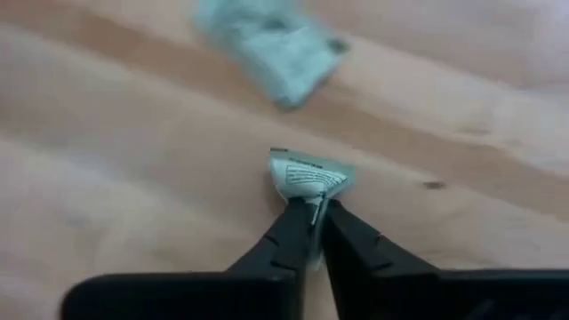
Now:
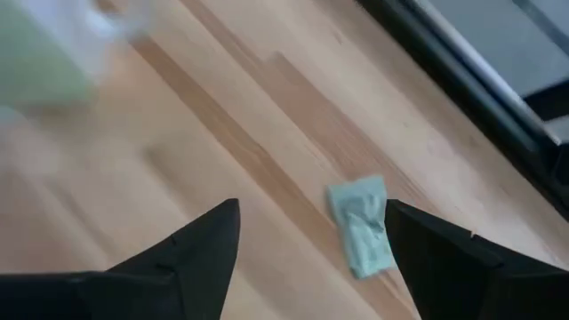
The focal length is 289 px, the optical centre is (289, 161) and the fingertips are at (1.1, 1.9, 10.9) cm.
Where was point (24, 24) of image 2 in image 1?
out of view
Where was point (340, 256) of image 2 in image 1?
[252, 94]
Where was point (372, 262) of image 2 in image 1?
[302, 77]
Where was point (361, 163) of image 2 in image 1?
out of view
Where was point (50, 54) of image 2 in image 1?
out of view
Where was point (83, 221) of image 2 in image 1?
out of view
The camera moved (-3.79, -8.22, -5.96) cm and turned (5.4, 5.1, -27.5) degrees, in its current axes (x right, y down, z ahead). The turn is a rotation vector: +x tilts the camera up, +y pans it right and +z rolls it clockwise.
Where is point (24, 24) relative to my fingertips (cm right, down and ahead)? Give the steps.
Match in image 1: out of view, so can't triangulate
Estimated depth ≈ 16.3 cm
Right of the camera ≈ -15.1 cm
Down from the camera ≈ -7.8 cm
From the fingertips = (right, down, depth) - fingertips = (-15.1, -7.8, 16.3) - (1.1, 1.9, 10.9) = (-16.2, -9.7, 5.4) cm
Between the fingers? no
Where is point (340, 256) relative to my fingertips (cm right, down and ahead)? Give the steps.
Match in image 1: (252, 94)
Lens distortion: small
Without the rotation = (252, 94) rotated by (-5.4, -5.1, 27.5) degrees = (256, 105)
Shift in y = 105 - 256 = -151 px
Pixels from centre = 105 - 161 = -56 px
Depth = (focal length · move down - pixels from centre · move ahead) / shift = (289 · (-8.22) - (-56) · (-5.96)) / (-151) = (-2375.58 - 333.76) / (-151) = -2709.34 / (-151) = 17.9 cm
Right of the camera = (x - centre x) · depth / focal length = (340 - 289) · 17.9 / 289 = 3.2 cm
Down from the camera = (y - centre y) · depth / focal length = (256 - 161) · 17.9 / 289 = 5.9 cm
From the fingertips = (right, down, depth) - fingertips = (3.2, 5.9, 17.9) - (1.1, 1.9, 10.9) = (2.1, 4.0, 7.0) cm
Between the fingers? no
